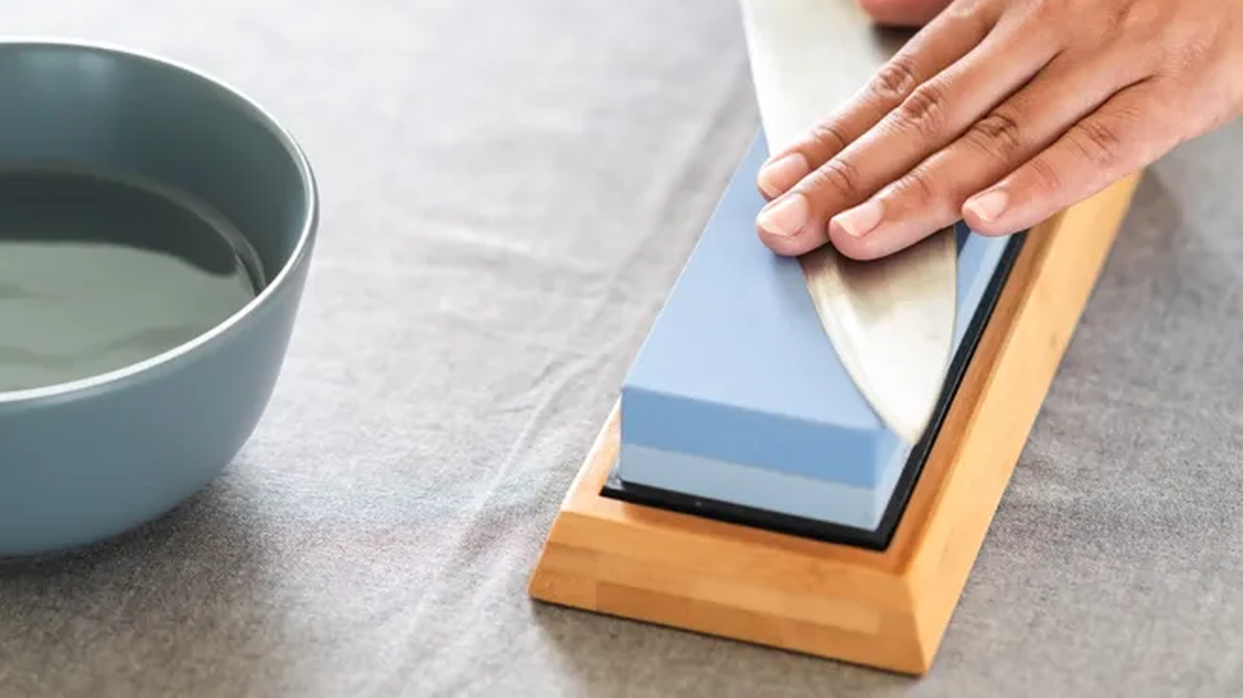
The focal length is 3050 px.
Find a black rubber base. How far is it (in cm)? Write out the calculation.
Pixel: (905, 478)
Edges: (638, 505), (1022, 249)
Size in the image = sqrt((1022 - 638)^2 + (505 - 249)^2) = 462 px
True size ≈ 11.5 cm
Distance = focal length * true size / size in the image = 3050 * 11.5 / 462 = 75.9 cm
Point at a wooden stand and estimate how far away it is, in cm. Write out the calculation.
Pixel: (847, 576)
Edges: (565, 604), (1134, 187)
Size in the image = sqrt((1134 - 565)^2 + (604 - 187)^2) = 705 px
True size ≈ 17.6 cm
Distance = focal length * true size / size in the image = 3050 * 17.6 / 705 = 76.1 cm
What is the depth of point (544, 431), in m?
0.833
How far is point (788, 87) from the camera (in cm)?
87.3
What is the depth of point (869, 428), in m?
0.728
